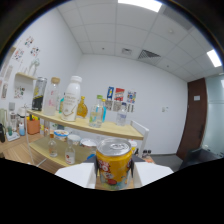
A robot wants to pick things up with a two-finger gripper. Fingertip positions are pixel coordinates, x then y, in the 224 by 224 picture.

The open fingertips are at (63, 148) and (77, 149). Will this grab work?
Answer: Yes

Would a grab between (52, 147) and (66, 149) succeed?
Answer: No

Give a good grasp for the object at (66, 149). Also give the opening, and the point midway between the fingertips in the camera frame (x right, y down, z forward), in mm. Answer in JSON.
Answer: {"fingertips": [[64, 147], [76, 149]], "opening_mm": 47, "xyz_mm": [-147, 126, 264]}

